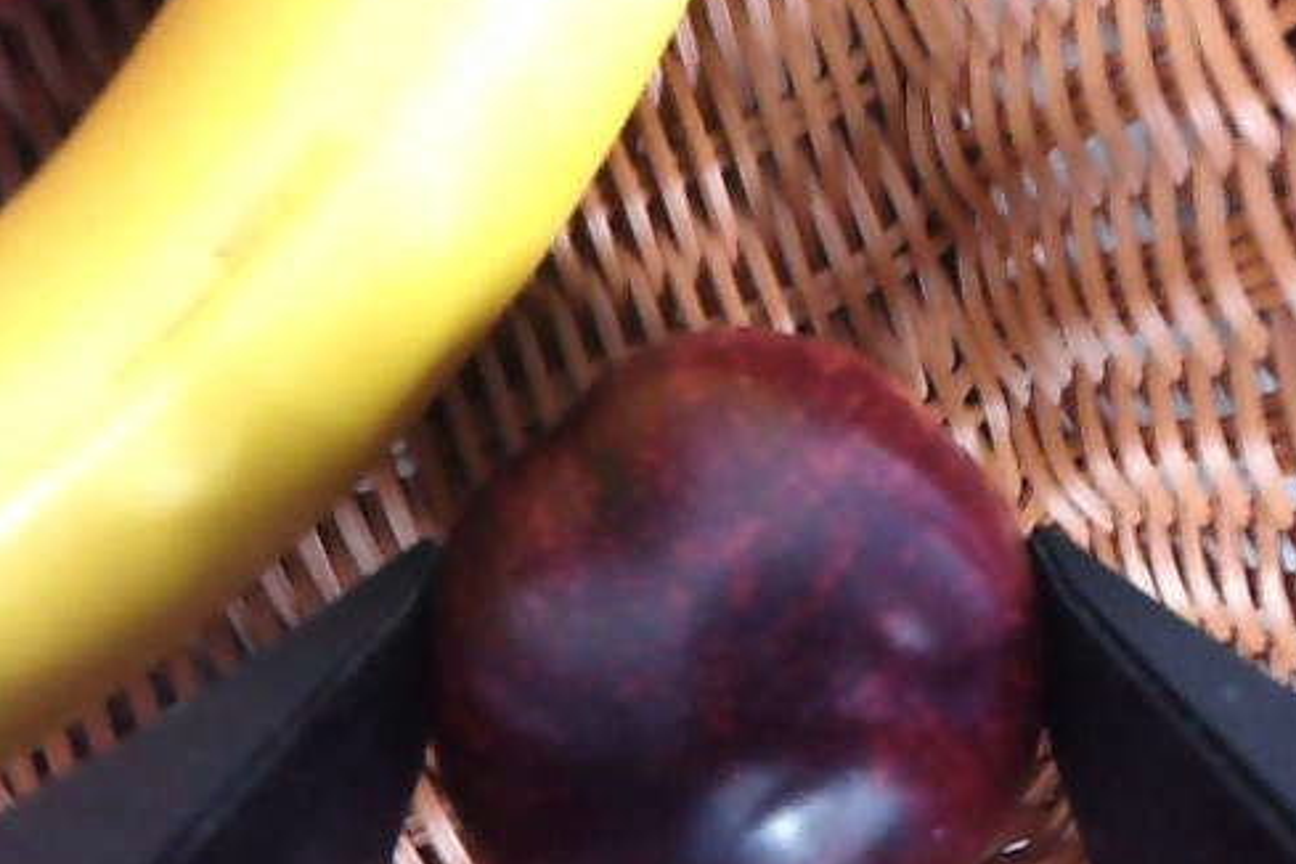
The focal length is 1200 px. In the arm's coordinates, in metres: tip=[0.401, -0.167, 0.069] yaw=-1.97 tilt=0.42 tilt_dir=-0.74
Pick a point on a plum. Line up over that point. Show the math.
Plum: pixel (732, 624)
Spot straight below the gripper: (747, 568)
Offset right in the image ≈ -0.005 m
Offset up in the image ≈ 0.001 m
Image right, in the arm's axes = (cos(yaw), sin(yaw)) = (cos(-1.97), sin(-1.97)) = (-0.389, -0.921)
Image up, in the arm's axes = (-sin(yaw), cos(yaw)) = (0.921, -0.389)
Move = offset right × image right + offset up × image up = -0.005 × (-0.389, -0.921) + 0.001 × (0.921, -0.389) = (0.003, 0.004) m
Target = tip + move = (0.401, -0.167) + (0.003, 0.004) = (0.404, -0.163) m
Distance to move = √(0.003² + 0.004²) = 0.005 m
Already lined up (within 0.02 m)? 0.005 < 0.02, so yes
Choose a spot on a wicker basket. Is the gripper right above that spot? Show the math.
Wicker basket: pixel (1143, 173)
Spot straight below the gripper: (747, 568)
Offset right in the image ≈ 0.043 m
Offset up in the image ≈ 0.041 m
Image right, in the arm's axes = (cos(yaw), sin(yaw)) = (cos(-1.97), sin(-1.97)) = (-0.389, -0.921)
Image up, in the arm's axes = (-sin(yaw), cos(yaw)) = (0.921, -0.389)
Move = offset right × image right + offset up × image up = 0.043 × (-0.389, -0.921) + 0.041 × (0.921, -0.389) = (0.021, -0.056) m
Target = tip + move = (0.401, -0.167) + (0.021, -0.056) = (0.422, -0.223) m
Distance to move = √(0.021² + (-0.056)²) = 0.060 m
Lined up (within 0.02 m)? 0.060 ≥ 0.02, so no
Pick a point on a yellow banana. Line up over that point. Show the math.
Yellow banana: pixel (348, 173)
Spot straight below the gripper: (747, 568)
Offset right in the image ≈ -0.037 m
Offset up in the image ≈ 0.038 m
Image right, in the arm's axes = (cos(yaw), sin(yaw)) = (cos(-1.97), sin(-1.97)) = (-0.389, -0.921)
Image up, in the arm's axes = (-sin(yaw), cos(yaw)) = (0.921, -0.389)
Move = offset right × image right + offset up × image up = -0.037 × (-0.389, -0.921) + 0.038 × (0.921, -0.389) = (0.049, 0.019) m
Target = tip + move = (0.401, -0.167) + (0.049, 0.019) = (0.450, -0.148) m
Distance to move = √(0.049² + 0.019²) = 0.053 m
Already lined up (within 0.02 m)? 0.053 ≥ 0.02, so no
